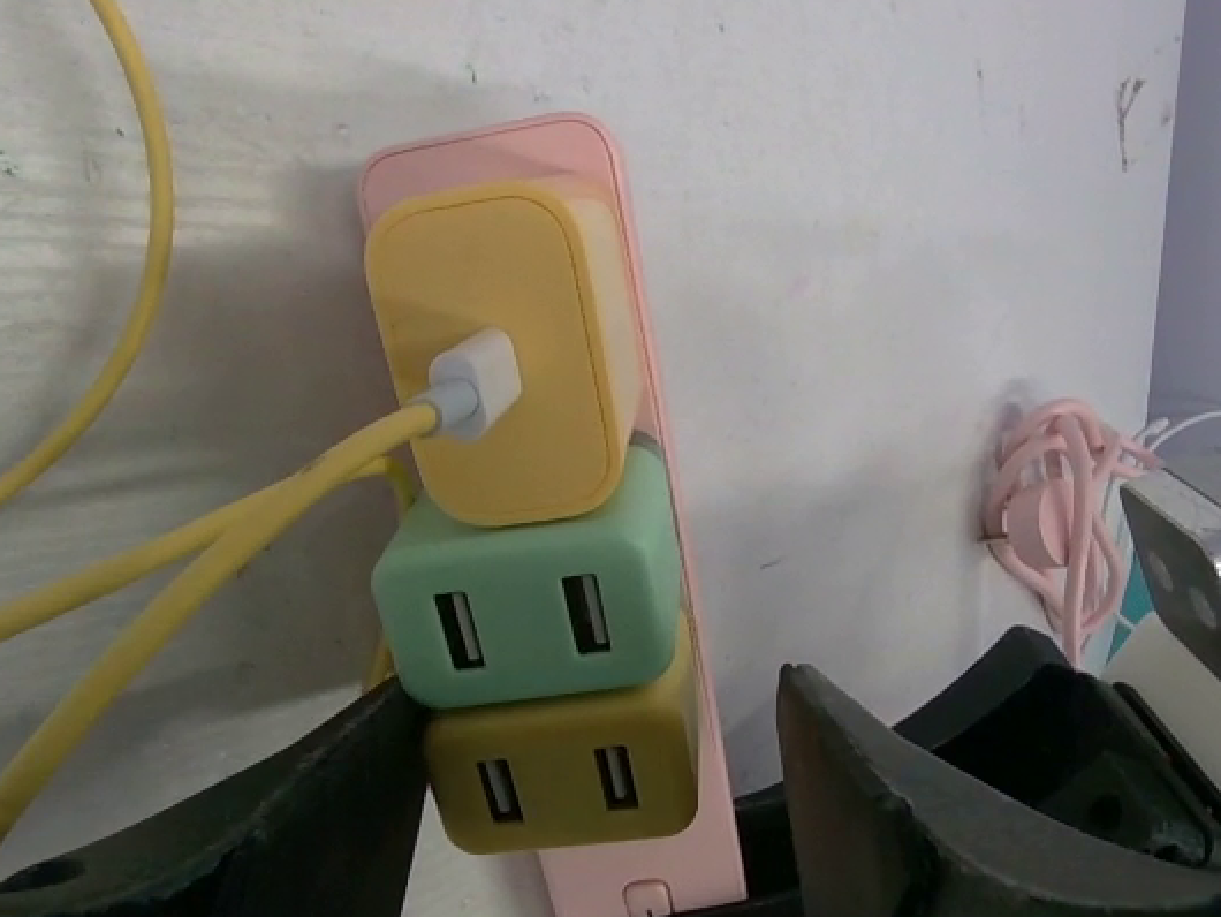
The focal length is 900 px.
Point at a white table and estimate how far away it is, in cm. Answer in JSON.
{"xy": [895, 247], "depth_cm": 30.2}
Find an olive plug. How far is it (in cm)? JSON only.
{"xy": [560, 782], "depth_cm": 13.2}
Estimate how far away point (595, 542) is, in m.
0.121
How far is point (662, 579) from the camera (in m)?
0.128
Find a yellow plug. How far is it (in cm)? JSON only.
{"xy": [558, 282], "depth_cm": 11.2}
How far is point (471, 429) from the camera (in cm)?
10.3
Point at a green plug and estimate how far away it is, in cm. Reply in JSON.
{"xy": [517, 618], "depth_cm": 12.4}
